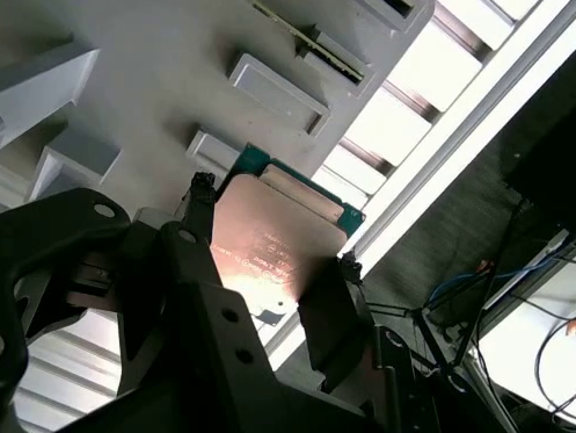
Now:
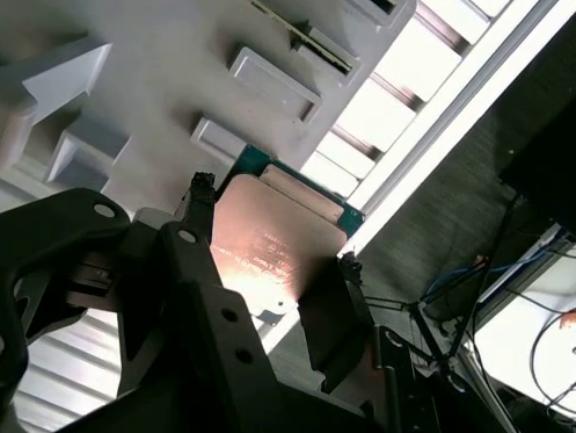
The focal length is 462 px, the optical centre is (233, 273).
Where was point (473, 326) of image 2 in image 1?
[477, 333]
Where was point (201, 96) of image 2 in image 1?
[197, 107]
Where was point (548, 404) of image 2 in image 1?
[553, 411]
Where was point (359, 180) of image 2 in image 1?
[369, 196]
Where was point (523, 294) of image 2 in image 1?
[528, 300]
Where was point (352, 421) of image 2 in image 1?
on the gripper
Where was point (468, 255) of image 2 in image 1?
[472, 260]
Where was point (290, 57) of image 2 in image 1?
[295, 65]
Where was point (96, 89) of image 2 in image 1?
[83, 99]
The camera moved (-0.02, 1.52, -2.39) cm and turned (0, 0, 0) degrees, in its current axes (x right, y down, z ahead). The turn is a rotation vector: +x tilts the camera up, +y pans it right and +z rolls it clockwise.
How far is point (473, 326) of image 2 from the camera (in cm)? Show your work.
Same point in image 1: (477, 333)
Lens distortion: small
Corrected for the turn = (477, 333) rotated by (0, 0, 0) degrees = (477, 333)
Disparity in y = 333 − 326 = 7 px, too small to triangulate
Depth ≈ 130.8 cm
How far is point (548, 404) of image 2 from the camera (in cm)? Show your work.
Same point in image 1: (553, 411)
Lens distortion: too large to triangulate
Depth ≈ 147.2 cm
